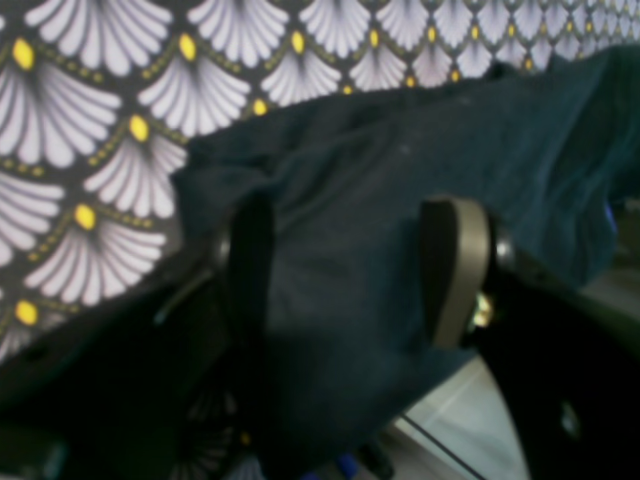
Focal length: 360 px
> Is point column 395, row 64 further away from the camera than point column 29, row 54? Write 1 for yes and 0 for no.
1
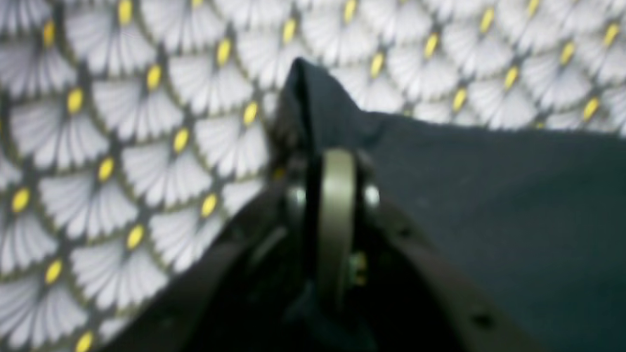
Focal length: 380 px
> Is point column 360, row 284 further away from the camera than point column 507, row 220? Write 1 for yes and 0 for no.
0
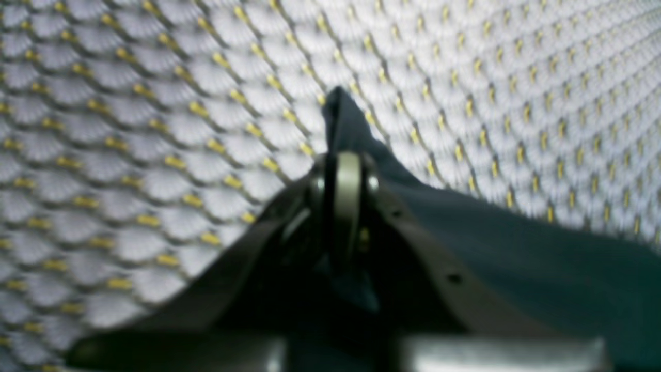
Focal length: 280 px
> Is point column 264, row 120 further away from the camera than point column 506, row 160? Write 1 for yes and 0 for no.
0
